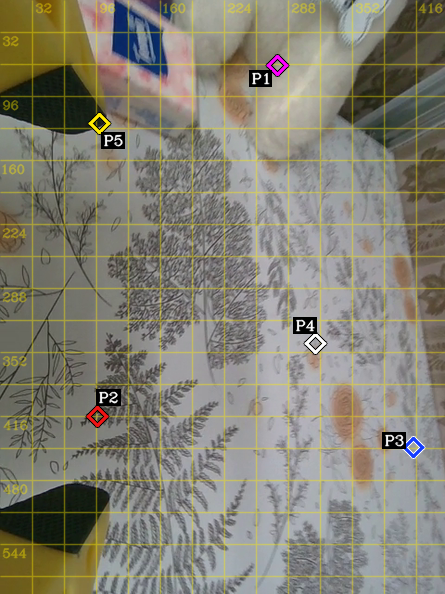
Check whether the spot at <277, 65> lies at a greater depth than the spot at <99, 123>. Yes
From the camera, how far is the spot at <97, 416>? 6.2 in from the camera.
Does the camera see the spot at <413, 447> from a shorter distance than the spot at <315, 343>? No
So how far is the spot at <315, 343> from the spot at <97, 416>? Roughly 6.4 in.
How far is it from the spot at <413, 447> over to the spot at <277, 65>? roughly 13.0 in
